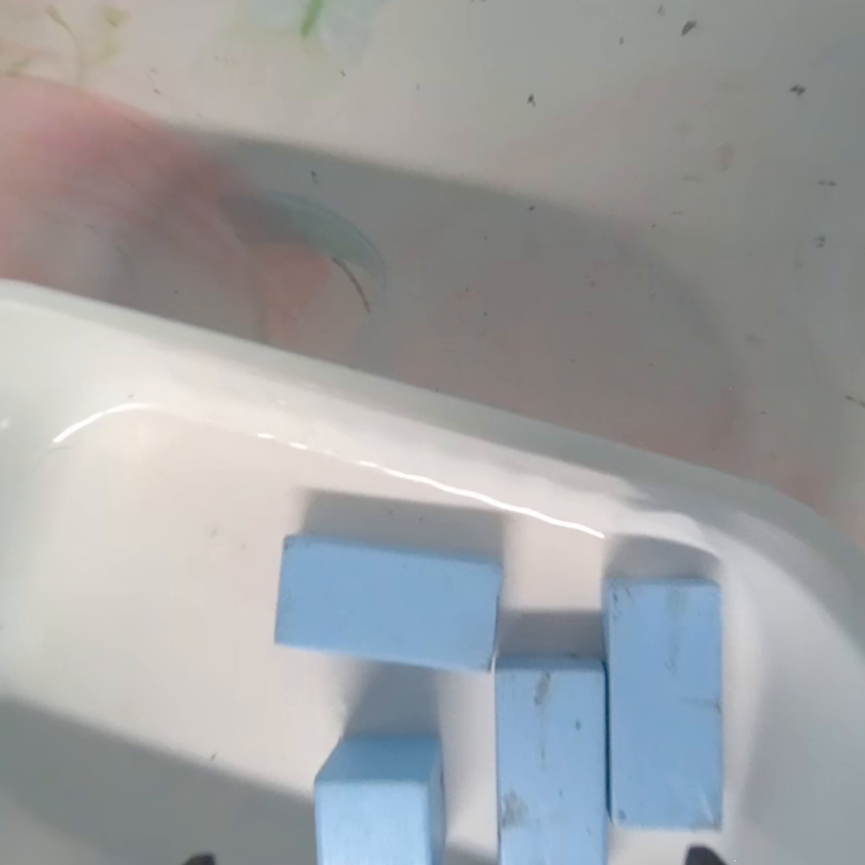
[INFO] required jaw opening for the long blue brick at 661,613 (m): 0.028
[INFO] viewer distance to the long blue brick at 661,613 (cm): 17.4
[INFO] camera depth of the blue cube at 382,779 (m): 0.168
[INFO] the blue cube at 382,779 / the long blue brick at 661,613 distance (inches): 3.2
